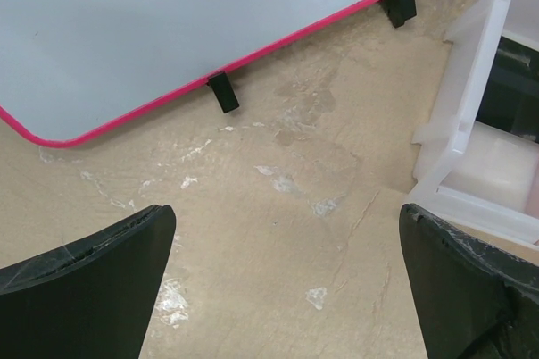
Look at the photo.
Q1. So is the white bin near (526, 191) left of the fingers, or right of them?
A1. Right, that's it.

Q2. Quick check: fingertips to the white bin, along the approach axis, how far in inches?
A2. That'd be 4.1 inches.

